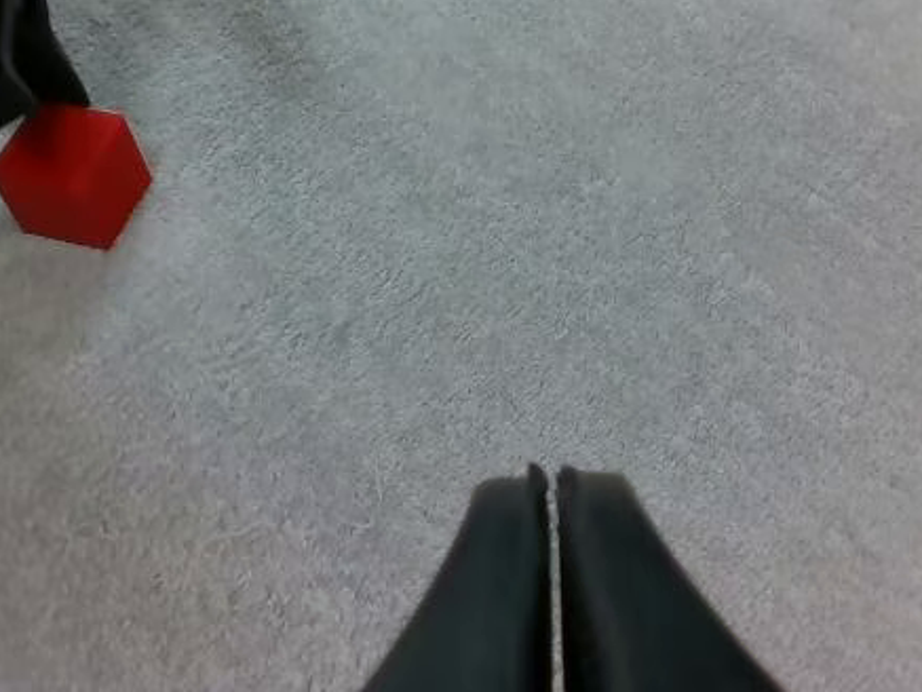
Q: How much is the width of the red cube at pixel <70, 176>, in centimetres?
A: 5.3 cm
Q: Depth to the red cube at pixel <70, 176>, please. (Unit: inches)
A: 19.3 in
